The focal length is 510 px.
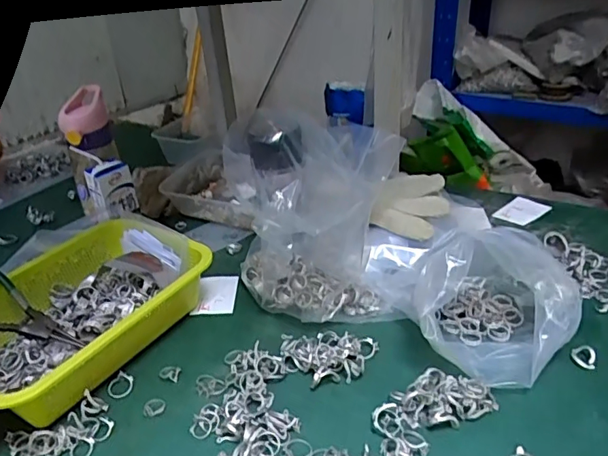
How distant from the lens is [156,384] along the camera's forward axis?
52.2 centimetres

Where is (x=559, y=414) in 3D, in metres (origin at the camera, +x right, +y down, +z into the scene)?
(0.226, 0.165, 0.453)

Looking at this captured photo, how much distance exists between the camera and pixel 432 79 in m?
1.98

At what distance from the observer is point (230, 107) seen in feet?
3.12

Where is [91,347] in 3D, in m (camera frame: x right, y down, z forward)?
(-0.200, 0.113, 0.482)

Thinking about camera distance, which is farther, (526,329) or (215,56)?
(215,56)

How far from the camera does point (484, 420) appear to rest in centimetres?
45.0

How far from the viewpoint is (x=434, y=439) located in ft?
1.44

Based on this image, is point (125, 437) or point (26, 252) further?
point (26, 252)

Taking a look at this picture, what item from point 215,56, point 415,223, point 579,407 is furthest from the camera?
point 215,56

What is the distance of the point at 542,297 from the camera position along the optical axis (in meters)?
0.49

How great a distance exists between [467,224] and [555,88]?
1.25 meters

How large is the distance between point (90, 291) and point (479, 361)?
1.495ft

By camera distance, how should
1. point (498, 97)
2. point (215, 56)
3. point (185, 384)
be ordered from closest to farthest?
point (185, 384), point (215, 56), point (498, 97)

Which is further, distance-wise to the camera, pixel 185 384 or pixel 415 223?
pixel 415 223

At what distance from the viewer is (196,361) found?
1.790ft

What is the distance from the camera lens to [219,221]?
2.654ft

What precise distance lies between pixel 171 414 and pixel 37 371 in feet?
0.54

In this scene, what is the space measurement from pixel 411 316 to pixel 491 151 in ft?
4.29

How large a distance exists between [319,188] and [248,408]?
10.49 inches

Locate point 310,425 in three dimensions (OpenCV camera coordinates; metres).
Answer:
(0.006, 0.179, 0.464)

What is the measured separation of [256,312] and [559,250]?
0.39m

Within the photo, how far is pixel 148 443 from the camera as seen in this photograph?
464 millimetres
